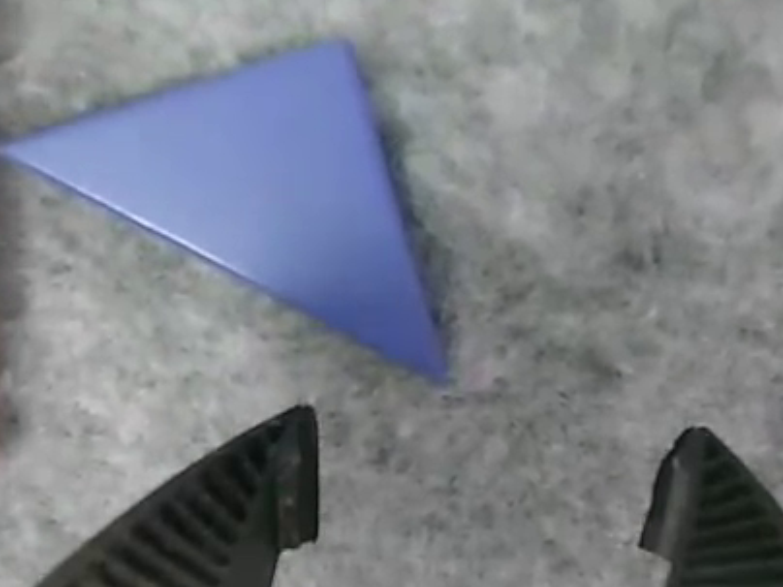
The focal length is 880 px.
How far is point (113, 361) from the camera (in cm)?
13.0
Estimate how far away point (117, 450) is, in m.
0.132
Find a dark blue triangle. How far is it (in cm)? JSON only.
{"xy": [249, 210], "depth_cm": 11.8}
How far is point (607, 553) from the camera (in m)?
0.137
